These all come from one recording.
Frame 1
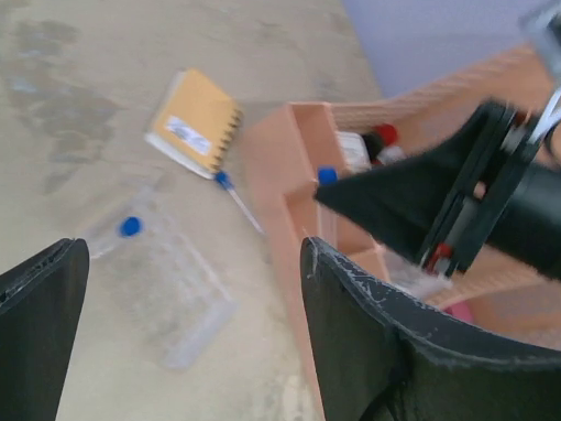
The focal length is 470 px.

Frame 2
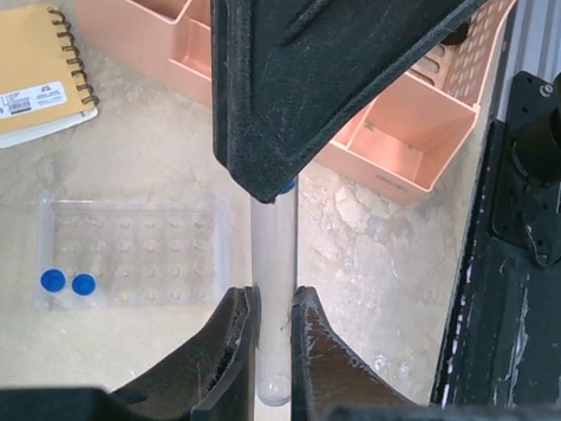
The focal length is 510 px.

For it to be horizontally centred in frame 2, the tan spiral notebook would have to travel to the right.
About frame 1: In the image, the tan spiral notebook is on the left.
